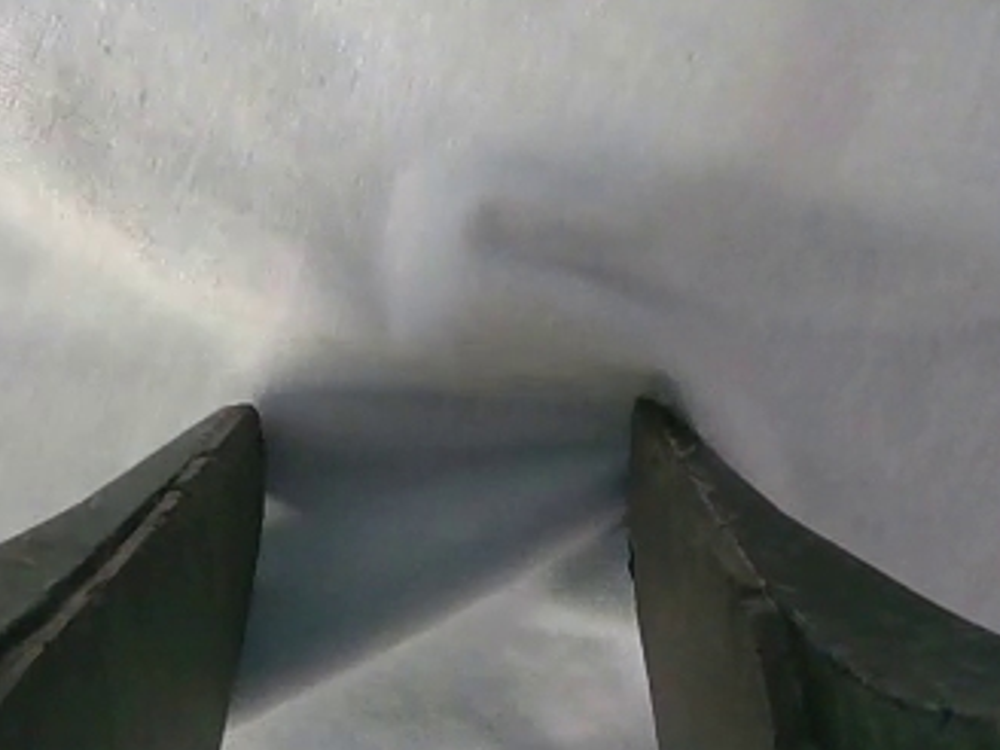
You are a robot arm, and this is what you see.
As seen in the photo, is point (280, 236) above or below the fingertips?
above
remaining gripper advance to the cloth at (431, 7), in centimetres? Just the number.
2.7
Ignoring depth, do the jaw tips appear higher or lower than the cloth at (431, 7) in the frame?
lower
